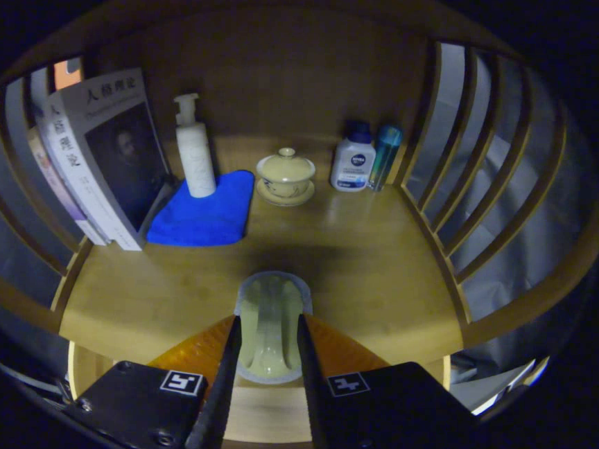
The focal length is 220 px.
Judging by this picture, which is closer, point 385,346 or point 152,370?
point 152,370

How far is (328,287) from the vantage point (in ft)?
0.774

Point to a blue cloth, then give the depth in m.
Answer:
(204, 216), 0.279 m

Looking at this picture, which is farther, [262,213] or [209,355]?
[262,213]

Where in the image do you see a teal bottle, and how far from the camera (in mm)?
(385, 154), 321 mm

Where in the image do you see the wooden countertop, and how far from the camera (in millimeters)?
(367, 268), 258 millimeters

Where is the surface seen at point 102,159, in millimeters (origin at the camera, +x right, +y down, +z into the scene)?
(-205, -83, 156)

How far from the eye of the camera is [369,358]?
0.279 feet

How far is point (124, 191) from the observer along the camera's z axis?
0.208 meters

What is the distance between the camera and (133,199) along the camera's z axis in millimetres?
230

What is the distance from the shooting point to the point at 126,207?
21.4 centimetres

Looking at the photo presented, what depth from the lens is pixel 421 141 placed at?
29.0 cm

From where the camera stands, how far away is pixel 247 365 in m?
0.137

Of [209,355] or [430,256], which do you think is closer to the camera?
[209,355]

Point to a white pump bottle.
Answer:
(195,150)

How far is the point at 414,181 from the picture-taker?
338 mm

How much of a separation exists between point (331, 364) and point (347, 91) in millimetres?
339

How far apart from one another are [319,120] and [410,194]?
207 millimetres

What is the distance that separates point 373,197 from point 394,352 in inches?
10.91

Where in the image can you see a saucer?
(285, 201)

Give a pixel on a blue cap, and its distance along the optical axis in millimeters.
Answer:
(358, 132), 286 millimeters

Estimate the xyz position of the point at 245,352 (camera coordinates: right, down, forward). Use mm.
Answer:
(-39, 113, 141)

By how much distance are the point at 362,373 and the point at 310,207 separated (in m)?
0.285
